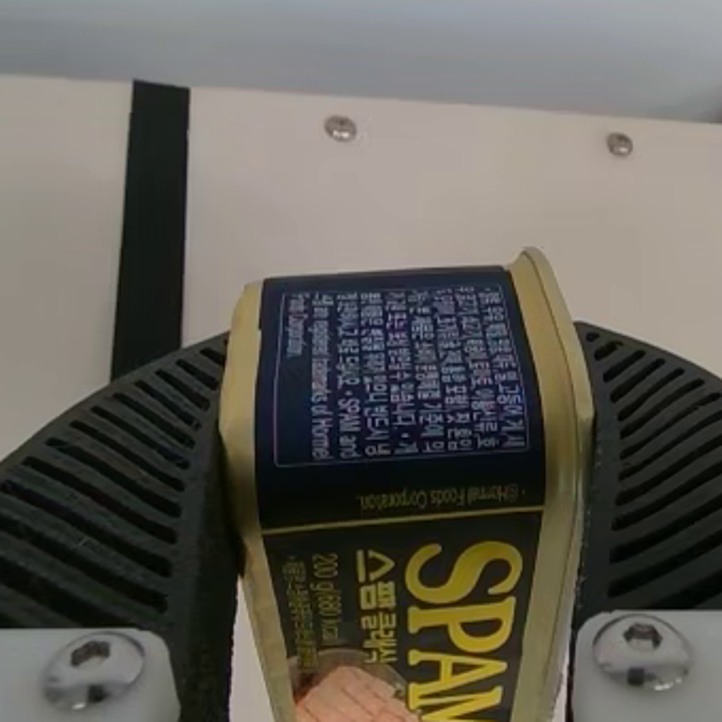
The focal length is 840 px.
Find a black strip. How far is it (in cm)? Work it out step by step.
Position in the image: (149, 224)
Edge pixels: (123, 228), (186, 233)
Size in pixels = sqrt((186 - 123)^2 + (233 - 228)^2) = 63 px
Real size ≈ 2.4 cm
Depth = focal length * real size / size in pixels = 840 * 2.4 / 63 = 32.0 cm
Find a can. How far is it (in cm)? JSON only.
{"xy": [413, 500], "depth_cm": 9.9}
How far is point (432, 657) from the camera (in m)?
0.116
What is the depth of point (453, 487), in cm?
9.9
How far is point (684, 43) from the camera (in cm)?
43.7
